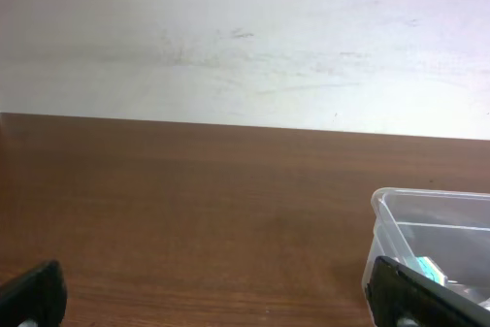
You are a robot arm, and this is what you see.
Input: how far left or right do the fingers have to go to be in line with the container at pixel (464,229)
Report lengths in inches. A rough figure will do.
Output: right: 8 in
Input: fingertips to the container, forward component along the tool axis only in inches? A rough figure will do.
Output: approx. 6 in
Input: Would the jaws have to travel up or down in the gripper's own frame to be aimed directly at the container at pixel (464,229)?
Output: down
